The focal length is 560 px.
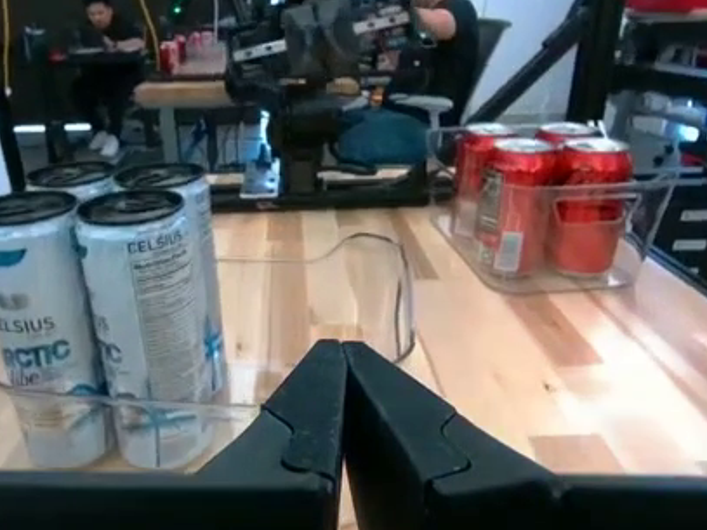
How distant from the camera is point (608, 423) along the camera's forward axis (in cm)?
35.9

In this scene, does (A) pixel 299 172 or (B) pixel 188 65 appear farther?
(B) pixel 188 65

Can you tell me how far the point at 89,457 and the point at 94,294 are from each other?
0.11 metres

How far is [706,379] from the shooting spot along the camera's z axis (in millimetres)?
399

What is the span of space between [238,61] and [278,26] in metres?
0.05

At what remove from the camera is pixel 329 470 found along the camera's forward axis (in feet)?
0.20

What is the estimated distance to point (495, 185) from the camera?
546 millimetres

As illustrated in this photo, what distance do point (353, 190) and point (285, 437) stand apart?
66.3 cm

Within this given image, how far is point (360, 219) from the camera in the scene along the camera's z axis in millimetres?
646

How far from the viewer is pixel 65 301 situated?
0.28m

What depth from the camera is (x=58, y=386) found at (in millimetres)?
300

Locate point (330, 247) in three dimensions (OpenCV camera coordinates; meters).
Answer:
(-0.025, -0.018, 0.578)

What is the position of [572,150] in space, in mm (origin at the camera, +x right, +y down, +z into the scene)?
(194, -103, 528)

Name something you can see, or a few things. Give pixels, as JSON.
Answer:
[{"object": "table", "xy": [198, 94]}]

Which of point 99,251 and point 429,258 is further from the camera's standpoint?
point 429,258

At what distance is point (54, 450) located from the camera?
1.030 ft

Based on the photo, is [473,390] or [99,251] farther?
[473,390]

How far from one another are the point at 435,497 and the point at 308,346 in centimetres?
36.9
